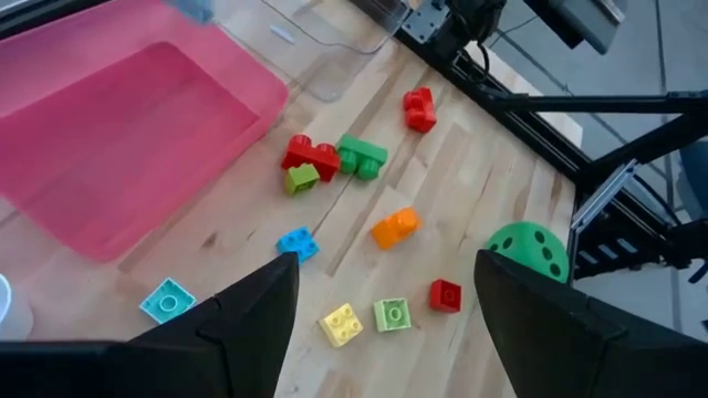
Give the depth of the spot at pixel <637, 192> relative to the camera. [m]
0.721 meters
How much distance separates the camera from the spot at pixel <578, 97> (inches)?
22.9 inches
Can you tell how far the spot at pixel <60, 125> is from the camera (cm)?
34.7 centimeters
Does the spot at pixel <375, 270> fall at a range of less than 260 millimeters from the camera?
no
